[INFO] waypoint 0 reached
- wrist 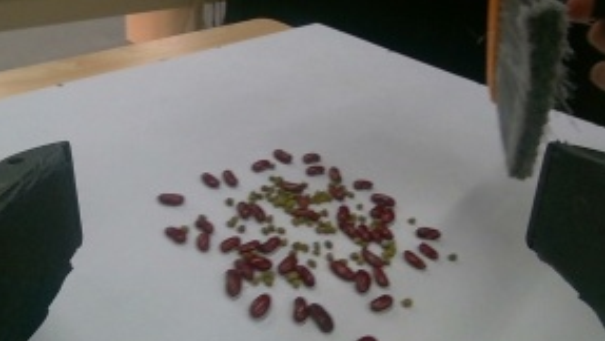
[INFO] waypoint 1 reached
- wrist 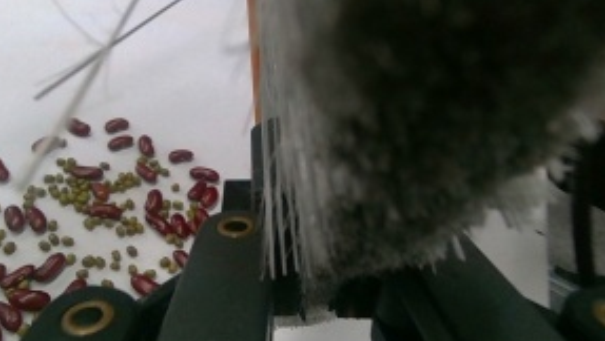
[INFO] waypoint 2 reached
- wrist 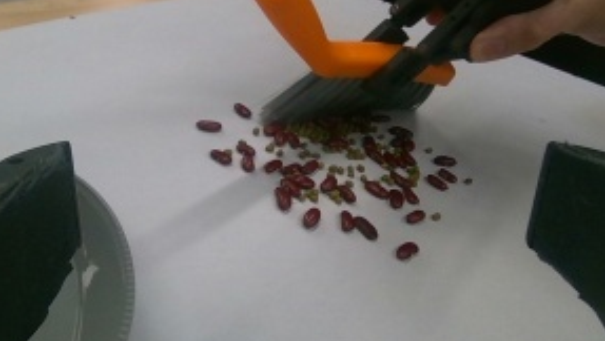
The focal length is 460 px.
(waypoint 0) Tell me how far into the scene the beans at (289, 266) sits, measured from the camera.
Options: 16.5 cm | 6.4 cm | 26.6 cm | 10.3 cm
26.6 cm
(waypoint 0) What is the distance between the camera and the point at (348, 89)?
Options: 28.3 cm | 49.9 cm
49.9 cm
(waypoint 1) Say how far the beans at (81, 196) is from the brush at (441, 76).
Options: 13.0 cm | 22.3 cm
22.3 cm
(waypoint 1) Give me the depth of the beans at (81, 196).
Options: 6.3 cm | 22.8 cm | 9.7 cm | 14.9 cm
22.8 cm
